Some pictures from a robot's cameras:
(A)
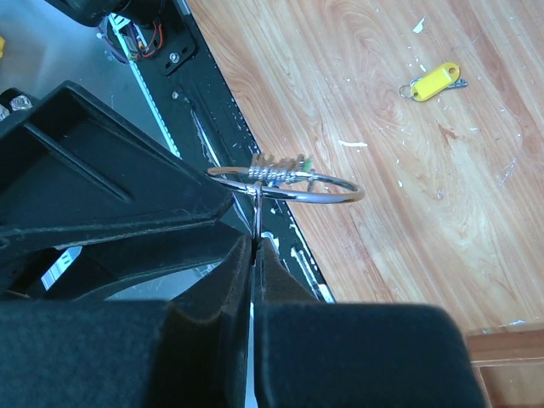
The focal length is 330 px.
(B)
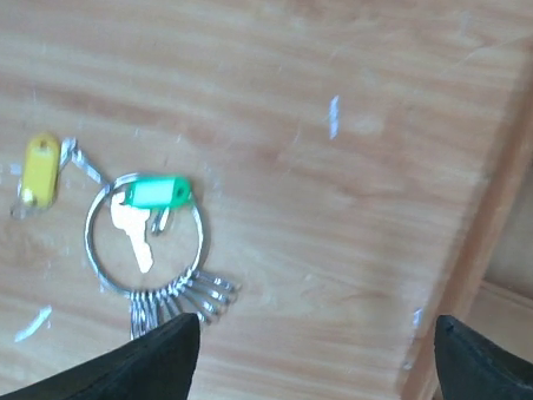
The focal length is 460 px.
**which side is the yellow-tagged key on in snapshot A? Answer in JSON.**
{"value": "right"}

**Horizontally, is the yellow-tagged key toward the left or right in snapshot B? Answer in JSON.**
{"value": "left"}

